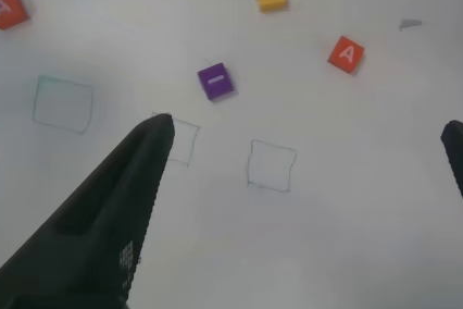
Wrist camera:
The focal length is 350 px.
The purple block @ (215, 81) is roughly 2.9 cm across.
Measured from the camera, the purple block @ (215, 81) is 37.3 cm away.
